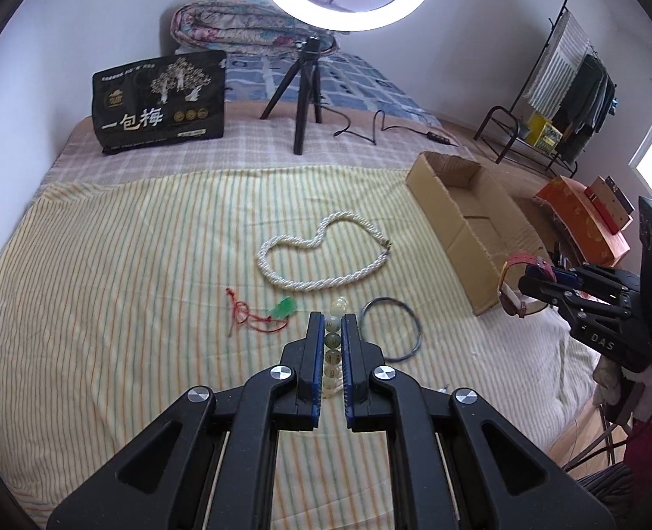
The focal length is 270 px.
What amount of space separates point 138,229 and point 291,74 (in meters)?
0.342

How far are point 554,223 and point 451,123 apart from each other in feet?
3.700

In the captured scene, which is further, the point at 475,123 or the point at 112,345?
the point at 475,123

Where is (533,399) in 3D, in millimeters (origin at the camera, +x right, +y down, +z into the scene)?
(270, 182, 234)

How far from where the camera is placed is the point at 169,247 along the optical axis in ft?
0.814

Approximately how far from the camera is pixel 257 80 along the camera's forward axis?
60.5cm

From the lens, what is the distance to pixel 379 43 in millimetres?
1195

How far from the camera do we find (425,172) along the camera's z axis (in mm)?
350

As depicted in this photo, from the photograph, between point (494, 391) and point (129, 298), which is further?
point (494, 391)

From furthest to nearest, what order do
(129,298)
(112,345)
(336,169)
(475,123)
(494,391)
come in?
1. (475,123)
2. (336,169)
3. (494,391)
4. (129,298)
5. (112,345)

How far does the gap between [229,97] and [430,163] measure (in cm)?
46.9

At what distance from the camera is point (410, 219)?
1.183ft

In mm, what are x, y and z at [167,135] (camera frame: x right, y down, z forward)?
(-256, -204, 333)

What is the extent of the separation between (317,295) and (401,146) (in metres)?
0.399

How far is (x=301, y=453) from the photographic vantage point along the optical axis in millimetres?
175

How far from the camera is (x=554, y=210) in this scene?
1.203 meters

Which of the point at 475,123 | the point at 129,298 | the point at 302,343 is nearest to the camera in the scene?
the point at 302,343

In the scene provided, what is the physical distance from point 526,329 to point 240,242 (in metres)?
0.399

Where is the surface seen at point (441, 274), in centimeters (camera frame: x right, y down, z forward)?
(14.7, 1.3, 31.6)

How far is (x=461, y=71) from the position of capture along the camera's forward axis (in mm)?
1377

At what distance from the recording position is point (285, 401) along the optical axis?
7.2 centimetres

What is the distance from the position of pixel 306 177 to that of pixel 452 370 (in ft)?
1.017

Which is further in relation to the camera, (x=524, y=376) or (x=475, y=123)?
(x=475, y=123)
